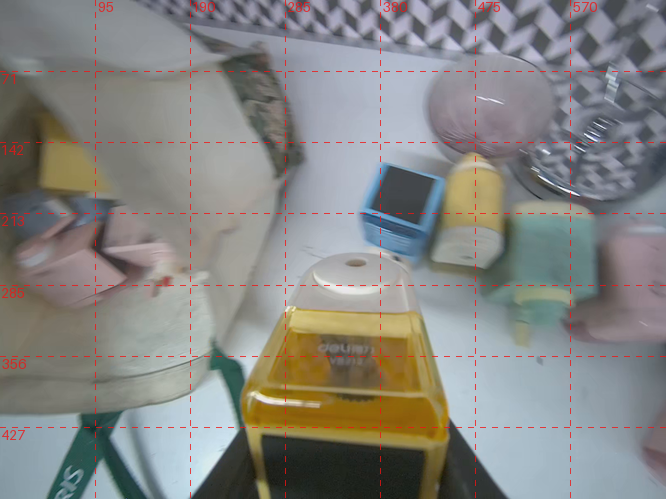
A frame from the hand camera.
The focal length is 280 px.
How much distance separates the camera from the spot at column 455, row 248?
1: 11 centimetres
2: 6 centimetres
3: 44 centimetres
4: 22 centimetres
4
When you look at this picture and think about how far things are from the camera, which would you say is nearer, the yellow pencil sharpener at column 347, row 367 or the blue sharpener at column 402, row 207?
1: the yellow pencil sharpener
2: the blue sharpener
1
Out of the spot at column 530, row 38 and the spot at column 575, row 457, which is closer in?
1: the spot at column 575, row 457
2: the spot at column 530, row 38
1
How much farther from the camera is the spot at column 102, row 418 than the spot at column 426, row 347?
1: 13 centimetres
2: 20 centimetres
2
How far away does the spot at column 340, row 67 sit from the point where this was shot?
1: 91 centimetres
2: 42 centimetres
2
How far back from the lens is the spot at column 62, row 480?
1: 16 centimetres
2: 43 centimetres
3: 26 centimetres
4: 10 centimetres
3
